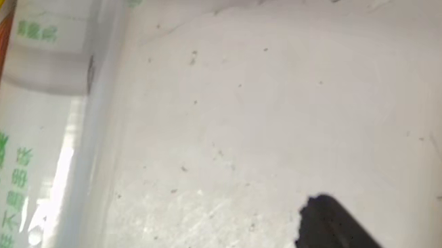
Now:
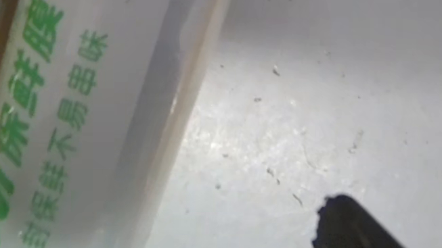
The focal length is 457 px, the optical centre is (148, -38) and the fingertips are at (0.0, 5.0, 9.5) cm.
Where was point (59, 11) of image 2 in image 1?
[6, 136]
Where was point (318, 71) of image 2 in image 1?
[215, 165]
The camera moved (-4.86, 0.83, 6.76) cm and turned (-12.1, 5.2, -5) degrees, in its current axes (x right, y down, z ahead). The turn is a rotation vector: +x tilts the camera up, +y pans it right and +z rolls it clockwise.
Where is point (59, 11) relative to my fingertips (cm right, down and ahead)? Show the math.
Match in image 1: (6, 136)
Lens distortion: small
Corrected for the turn = (6, 136) rotated by (12.1, -5.2, 5) degrees = (-42, 22)
Disparity in x = -42 − 59 = -101 px
Pixels from centre = -42 − 148 = -190 px
Depth = (focal length × move right − pixels from centre × move ahead) ÷ disparity = (457 × (-4.86) − (-190) × 6.76) ÷ (-101) = (-2221.02 − (-1284.4)) ÷ (-101) = -936.62 ÷ (-101) = 9.3 cm
Right of the camera = (x − centre x) × depth ÷ focal length = (59 − 148) × 9.3 ÷ 457 = -1.8 cm
Down from the camera = (y − centre y) × depth ÷ focal length = (11 − (-38)) × 9.3 ÷ 457 = 1.0 cm
Offset = (right, down, depth) − fingertips = (-1.8, 1.0, 9.3) − (0.0, 5.0, 9.5) = (-1.8, -4.0, -0.2) cm
Between the fingers? no
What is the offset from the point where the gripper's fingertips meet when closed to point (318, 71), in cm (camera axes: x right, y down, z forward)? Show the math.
Match in image 1: (215, 165)
Lens distortion: small
Corrected for the turn = (215, 165) rotated by (12.1, -5.2, 5) degrees = (157, 60)
Disparity in x = 157 − 318 = -161 px
Pixels from centre = 157 − 148 = 9 px
Depth = (focal length × move right − pixels from centre × move ahead) ÷ disparity = (457 × (-4.86) − 9 × 6.76) ÷ (-161) = (-2221.02 − 60.84) ÷ (-161) = -2281.86 ÷ (-161) = 14.2 cm
Right of the camera ≈ 5.3 cm
Down from the camera ≈ 3.2 cm
Offset = (right, down, depth) − fingertips = (5.3, 3.2, 14.2) − (0.0, 5.0, 9.5) = (5.3, -1.8, 4.7) cm
Between the fingers? no
